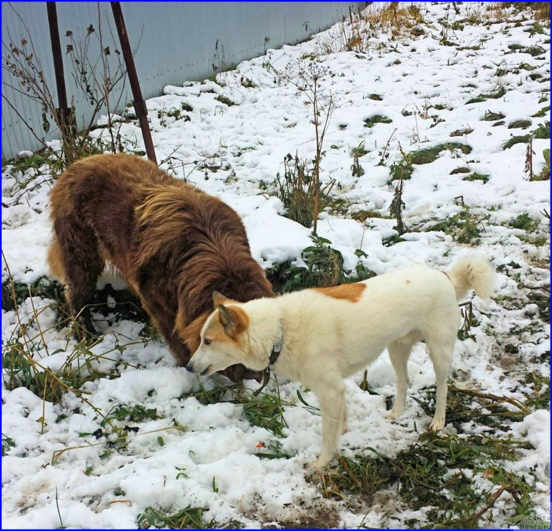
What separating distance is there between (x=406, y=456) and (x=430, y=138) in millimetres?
5306

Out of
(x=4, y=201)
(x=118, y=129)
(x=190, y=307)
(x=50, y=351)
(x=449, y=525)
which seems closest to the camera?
(x=449, y=525)

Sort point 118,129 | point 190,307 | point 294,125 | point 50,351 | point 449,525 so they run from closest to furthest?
point 449,525 → point 190,307 → point 50,351 → point 118,129 → point 294,125

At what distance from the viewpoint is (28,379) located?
10.9ft

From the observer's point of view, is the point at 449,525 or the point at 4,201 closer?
the point at 449,525

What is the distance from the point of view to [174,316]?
11.3 feet

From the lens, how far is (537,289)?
412cm

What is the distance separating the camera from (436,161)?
6.30 m

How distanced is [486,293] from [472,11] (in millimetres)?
13789

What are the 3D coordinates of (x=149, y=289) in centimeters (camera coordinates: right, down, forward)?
(-92, 18, 350)

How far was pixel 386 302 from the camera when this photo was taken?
109 inches

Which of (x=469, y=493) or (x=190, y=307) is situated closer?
(x=469, y=493)

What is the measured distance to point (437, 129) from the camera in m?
7.16

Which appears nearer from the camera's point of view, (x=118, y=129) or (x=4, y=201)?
(x=4, y=201)

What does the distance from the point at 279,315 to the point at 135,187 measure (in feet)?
5.86

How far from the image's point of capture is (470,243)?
4.80 m

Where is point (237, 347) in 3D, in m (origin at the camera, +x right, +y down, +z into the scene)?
(-0.21, 0.45, 2.62)

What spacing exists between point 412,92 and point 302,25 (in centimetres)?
611

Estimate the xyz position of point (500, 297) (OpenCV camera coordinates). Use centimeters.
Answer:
(192, 27, 412)

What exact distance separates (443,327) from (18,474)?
258 centimetres

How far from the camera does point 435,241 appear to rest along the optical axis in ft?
16.1

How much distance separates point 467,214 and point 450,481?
332 cm

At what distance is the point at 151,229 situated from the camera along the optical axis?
343cm
